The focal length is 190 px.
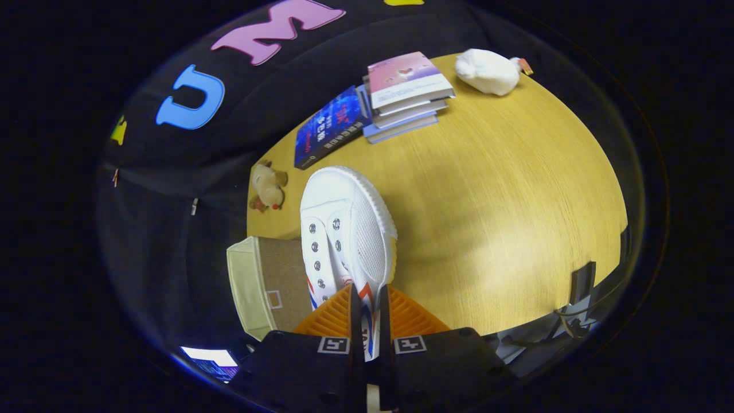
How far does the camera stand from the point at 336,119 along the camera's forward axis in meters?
0.408

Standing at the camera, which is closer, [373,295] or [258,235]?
[373,295]

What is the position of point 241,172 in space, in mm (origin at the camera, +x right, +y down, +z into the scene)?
(-772, -281, 891)

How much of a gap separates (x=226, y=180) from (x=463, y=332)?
4.255 feet

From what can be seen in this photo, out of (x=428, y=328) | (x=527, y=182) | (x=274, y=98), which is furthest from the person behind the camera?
(x=274, y=98)

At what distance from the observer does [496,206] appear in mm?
253

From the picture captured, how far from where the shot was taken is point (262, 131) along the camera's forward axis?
65.3cm

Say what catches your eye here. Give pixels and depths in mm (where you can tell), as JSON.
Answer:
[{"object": "wooden table", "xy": [504, 218], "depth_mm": 243}, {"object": "white shoe", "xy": [344, 229], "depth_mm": 139}, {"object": "white plush toy", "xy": [487, 71]}, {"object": "storage box", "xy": [266, 284], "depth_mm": 265}, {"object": "blue book", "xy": [327, 129], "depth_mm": 427}, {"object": "small tan plush toy", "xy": [268, 186], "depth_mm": 536}]

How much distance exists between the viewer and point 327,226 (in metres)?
0.151

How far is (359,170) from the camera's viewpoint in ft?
1.361

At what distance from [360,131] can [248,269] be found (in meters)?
0.516

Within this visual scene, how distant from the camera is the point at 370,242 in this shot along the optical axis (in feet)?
0.435

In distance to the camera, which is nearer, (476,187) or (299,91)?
(476,187)

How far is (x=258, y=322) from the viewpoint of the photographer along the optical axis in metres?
0.361

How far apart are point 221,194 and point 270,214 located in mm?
713

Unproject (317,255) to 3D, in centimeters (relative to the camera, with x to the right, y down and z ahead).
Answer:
(-4.6, 4.1, 15.3)

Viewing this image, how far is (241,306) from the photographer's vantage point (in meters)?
0.340

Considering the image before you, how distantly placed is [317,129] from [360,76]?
32.3 cm
